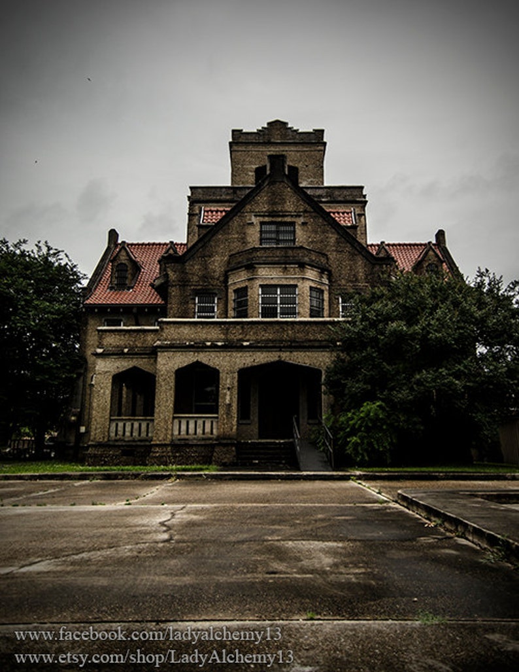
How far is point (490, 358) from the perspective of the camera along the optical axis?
58.1 feet

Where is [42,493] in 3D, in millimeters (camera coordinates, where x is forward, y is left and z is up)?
(11539, 5078, -3692)

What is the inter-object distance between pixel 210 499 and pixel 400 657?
24.6 ft

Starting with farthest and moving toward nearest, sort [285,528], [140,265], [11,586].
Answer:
1. [140,265]
2. [285,528]
3. [11,586]

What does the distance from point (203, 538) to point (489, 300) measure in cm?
1631

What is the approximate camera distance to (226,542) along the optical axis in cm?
575

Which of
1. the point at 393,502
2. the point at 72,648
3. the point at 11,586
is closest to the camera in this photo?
the point at 72,648

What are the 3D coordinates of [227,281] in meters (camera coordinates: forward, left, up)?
(24.36, 1.57, 2.72)

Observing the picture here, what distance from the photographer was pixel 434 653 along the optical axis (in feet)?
9.15

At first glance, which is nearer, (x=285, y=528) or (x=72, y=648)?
(x=72, y=648)

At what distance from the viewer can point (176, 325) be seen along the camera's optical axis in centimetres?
2112

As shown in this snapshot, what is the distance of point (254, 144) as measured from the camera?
33.4 metres

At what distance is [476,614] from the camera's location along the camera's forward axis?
3359mm

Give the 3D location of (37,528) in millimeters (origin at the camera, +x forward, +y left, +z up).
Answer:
(6789, 3060, -2650)

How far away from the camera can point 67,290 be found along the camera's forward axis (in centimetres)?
3062

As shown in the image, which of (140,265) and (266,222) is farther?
(140,265)

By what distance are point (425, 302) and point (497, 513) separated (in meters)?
12.8

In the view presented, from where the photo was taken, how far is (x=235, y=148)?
1308 inches

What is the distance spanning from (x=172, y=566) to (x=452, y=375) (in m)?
14.4

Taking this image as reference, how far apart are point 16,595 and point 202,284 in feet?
69.6

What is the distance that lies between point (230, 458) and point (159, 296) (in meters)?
12.3

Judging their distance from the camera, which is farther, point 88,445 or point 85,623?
point 88,445

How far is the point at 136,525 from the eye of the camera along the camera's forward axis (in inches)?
273
